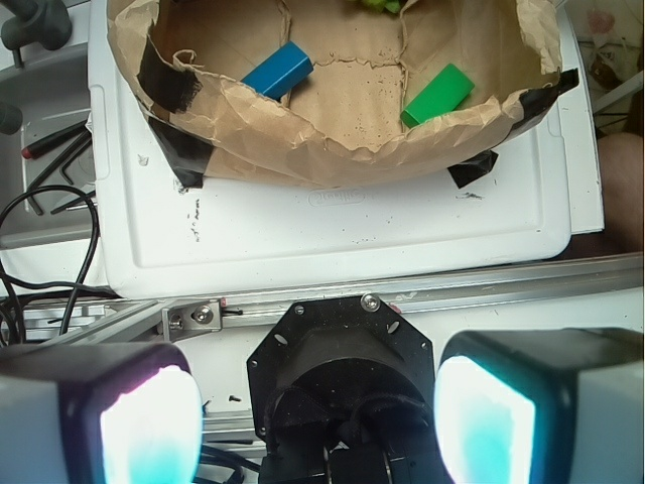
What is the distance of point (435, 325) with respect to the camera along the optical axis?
0.302 m

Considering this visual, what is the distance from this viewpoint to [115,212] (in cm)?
29.8

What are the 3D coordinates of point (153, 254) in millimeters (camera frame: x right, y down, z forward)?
(-140, 7, 301)

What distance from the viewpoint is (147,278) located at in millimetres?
298

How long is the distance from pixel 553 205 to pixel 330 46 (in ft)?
0.833

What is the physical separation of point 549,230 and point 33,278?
498 mm

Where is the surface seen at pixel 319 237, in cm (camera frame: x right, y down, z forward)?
(1.2, -0.8, 30.2)

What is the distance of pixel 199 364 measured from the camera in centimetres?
30.1

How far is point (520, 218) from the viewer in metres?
0.303

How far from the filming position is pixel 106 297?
305mm

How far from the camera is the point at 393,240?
0.993ft

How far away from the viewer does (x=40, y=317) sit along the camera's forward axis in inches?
11.82

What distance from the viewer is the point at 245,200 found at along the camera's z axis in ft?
0.994

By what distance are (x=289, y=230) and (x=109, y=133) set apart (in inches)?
7.54

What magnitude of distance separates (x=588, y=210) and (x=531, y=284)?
0.092 m

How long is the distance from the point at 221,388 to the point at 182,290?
3.78 inches

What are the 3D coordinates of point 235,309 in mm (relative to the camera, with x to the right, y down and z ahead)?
(-64, 56, 299)

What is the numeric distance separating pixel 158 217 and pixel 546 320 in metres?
0.377
